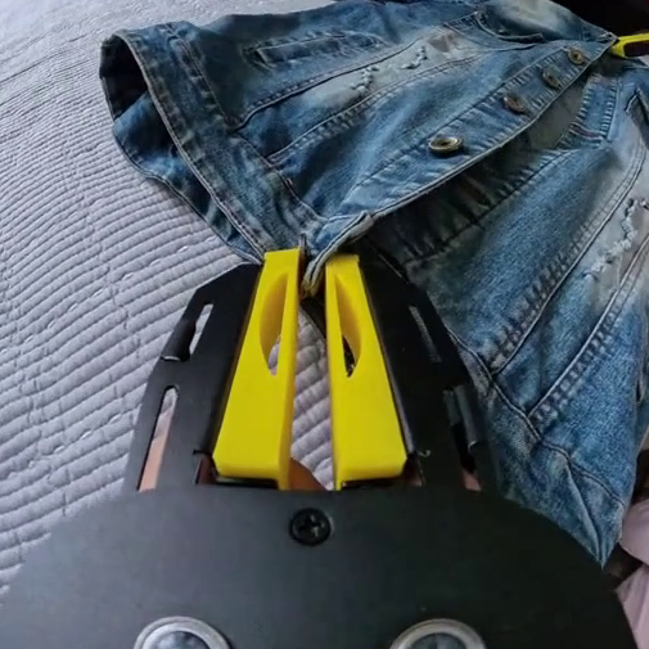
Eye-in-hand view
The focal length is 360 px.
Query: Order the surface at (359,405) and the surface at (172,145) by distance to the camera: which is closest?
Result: The surface at (359,405).
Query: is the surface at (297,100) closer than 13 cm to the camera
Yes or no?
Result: No.
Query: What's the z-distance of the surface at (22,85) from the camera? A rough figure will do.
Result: About 26 cm.
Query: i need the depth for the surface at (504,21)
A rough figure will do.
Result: About 36 cm.
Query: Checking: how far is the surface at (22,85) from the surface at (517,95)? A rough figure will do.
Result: About 53 cm.
